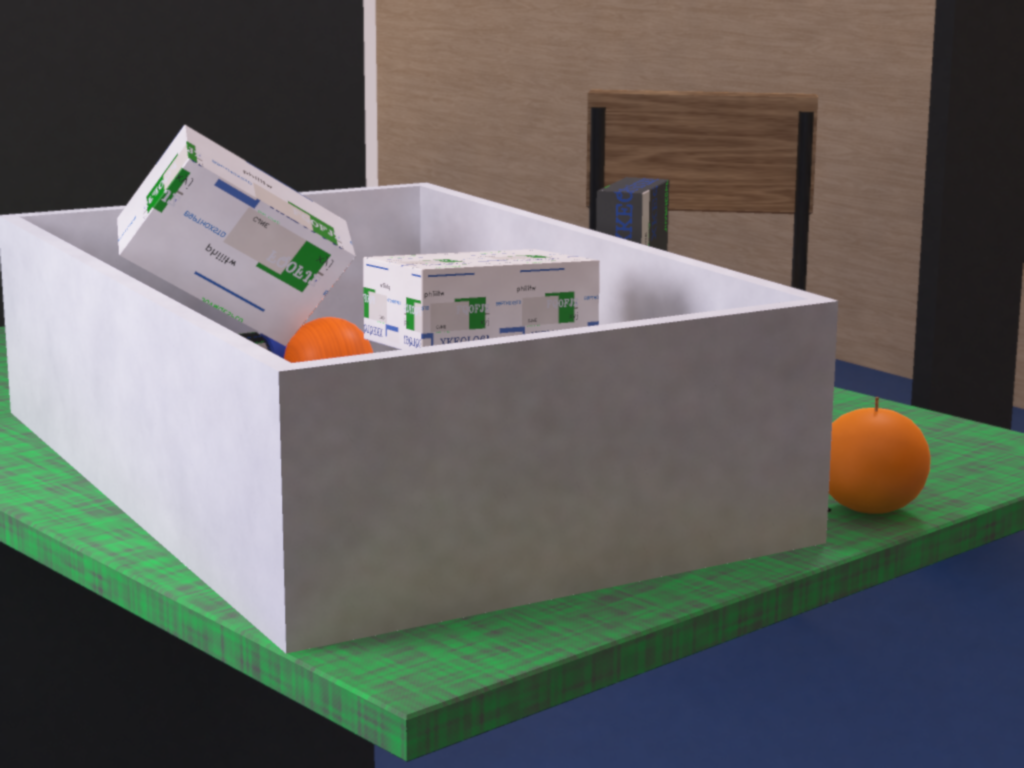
Pick the nearer of the surface at (42, 253) and the surface at (950, 680).
Answer: The surface at (42, 253)
Pick the nearer of the surface at (13, 293) and the box at (476, 296).
Answer: The box at (476, 296)
Pick the nearer of the surface at (454, 462) and the surface at (298, 318).
Answer: The surface at (454, 462)
Pick the nearer of the surface at (53, 584) and the surface at (862, 483).
Answer: The surface at (862, 483)
Please determine how far apart the box at (476, 296) and the surface at (298, 318) are. (Unit: metres)
Answer: Approximately 0.32 m
